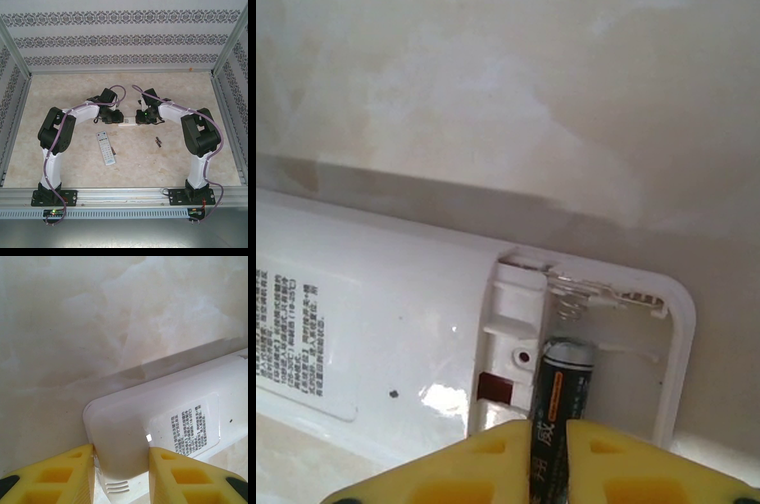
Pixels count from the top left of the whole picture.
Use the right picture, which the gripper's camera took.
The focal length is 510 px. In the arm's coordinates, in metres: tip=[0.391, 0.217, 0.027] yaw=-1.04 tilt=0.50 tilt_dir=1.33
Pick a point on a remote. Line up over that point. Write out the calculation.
Remote: pixel (366, 302)
Going straight down, the gripper lands at: (574, 415)
Offset right in the image ≈ -0.037 m
Offset up in the image ≈ 0.025 m
Image right, in the arm's axes = (cos(yaw), sin(yaw)) = (cos(-1.04), sin(-1.04)) = (0.506, -0.862)
Image up, in the arm's axes = (-sin(yaw), cos(yaw)) = (0.862, 0.506)
Move = offset right · image right + offset up · image up = -0.037 · (0.506, -0.862) + 0.025 · (0.862, 0.506) = (0.003, 0.045) m
Goal = tip + move = (0.391, 0.217) + (0.003, 0.045) = (0.394, 0.262) m
Length of the move = √(0.003² + 0.045²) = 0.045 m
Already lined up (within 0.02 m)? 0.045 ≥ 0.02, so no
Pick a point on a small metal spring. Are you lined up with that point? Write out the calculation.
Small metal spring: pixel (569, 296)
Going straight down, the gripper lands at: (574, 415)
Offset right in the image ≈ 0.002 m
Offset up in the image ≈ 0.028 m
Image right, in the arm's axes = (cos(yaw), sin(yaw)) = (cos(-1.04), sin(-1.04)) = (0.506, -0.862)
Image up, in the arm's axes = (-sin(yaw), cos(yaw)) = (0.862, 0.506)
Move = offset right · image right + offset up · image up = 0.002 · (0.506, -0.862) + 0.028 · (0.862, 0.506) = (0.025, 0.012) m
Goal = tip + move = (0.391, 0.217) + (0.025, 0.012) = (0.416, 0.229) m
Length of the move = √(0.025² + 0.012²) = 0.028 m
Lined up (within 0.02 m)? 0.028 ≥ 0.02, so no
